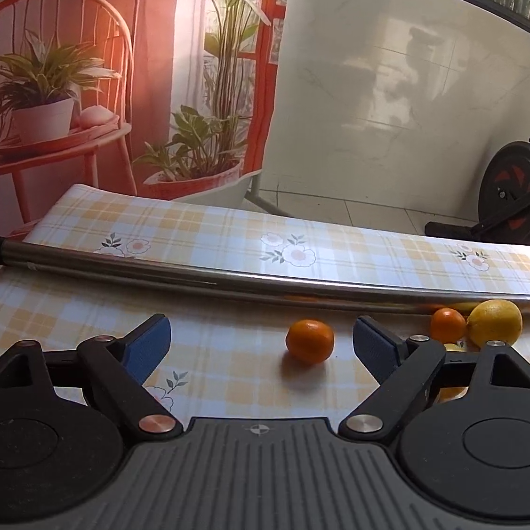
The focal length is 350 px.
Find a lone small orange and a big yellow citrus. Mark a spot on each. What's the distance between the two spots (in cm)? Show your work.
Lone small orange: at (310, 341), depth ≈ 26.9 cm
Big yellow citrus: at (495, 322), depth ≈ 28.2 cm
Gap in the image plane ≈ 19.1 cm
Depth gap = 28.2 - 26.9 = 1.3 cm
Distance = sqrt(gap in the image plane^2 + depth gap^2) = sqrt(19.1^2 + 1.3^2) = 19.1 cm
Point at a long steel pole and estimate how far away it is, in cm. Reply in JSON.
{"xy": [220, 278], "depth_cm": 31.8}
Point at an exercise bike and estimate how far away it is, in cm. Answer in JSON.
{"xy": [526, 192], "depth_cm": 99.8}
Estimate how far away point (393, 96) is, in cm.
123.9
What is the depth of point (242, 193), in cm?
124.0
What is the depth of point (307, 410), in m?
0.25
